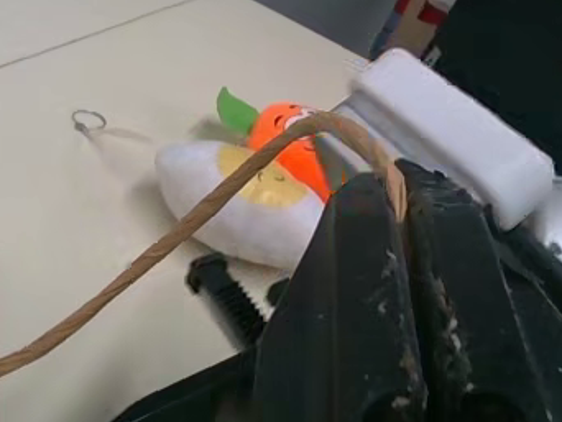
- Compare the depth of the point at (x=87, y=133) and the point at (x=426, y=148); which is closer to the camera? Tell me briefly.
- The point at (x=426, y=148) is nearer the lens.
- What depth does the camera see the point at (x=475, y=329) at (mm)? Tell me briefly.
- Maybe 61mm.
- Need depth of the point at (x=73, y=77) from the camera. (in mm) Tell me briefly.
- The depth is 399mm.
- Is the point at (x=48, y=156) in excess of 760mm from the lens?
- No.
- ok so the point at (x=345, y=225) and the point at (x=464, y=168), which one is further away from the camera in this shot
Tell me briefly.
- Probably the point at (x=464, y=168).
